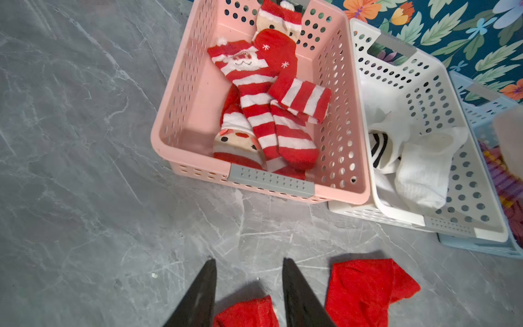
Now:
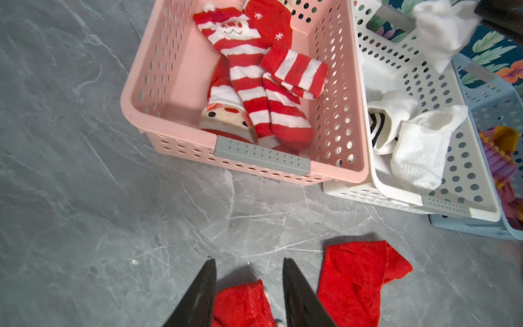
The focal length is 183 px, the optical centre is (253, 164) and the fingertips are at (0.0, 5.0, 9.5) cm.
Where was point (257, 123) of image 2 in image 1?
[265, 147]
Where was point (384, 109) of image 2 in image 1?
[385, 131]
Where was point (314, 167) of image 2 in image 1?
[318, 190]
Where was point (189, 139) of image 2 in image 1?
[206, 167]
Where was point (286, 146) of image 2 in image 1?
[292, 167]
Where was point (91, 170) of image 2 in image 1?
[118, 190]
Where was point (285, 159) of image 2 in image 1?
[291, 183]
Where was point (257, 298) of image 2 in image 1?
[266, 313]
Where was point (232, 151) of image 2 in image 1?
[244, 177]
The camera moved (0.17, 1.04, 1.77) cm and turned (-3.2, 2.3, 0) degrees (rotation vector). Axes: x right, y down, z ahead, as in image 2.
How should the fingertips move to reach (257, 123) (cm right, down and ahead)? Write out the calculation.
Same point in image 1: (265, 147)
Lens distortion: small, but non-square pixels can throw off triangulation
Depth ≈ 20.4 cm
Right of the camera ≈ 0.5 cm
Down from the camera ≈ -4.2 cm
Offset = (right, down, depth) - fingertips = (0.5, -4.2, 20.4) - (0.0, 5.0, 9.5) = (0.5, -9.2, 10.9) cm
Between the fingers? no
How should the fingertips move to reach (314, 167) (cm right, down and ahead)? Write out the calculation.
Same point in image 1: (318, 190)
Lens distortion: small, but non-square pixels can throw off triangulation
Depth ≈ 15.4 cm
Right of the camera = (x - centre x) * depth / focal length = (314 - 253) * 15.4 / 183 = 5.1 cm
Down from the camera = (y - centre y) * depth / focal length = (167 - 164) * 15.4 / 183 = 0.3 cm
Offset = (right, down, depth) - fingertips = (5.1, 0.3, 15.4) - (0.0, 5.0, 9.5) = (5.1, -4.7, 5.9) cm
Between the fingers? no
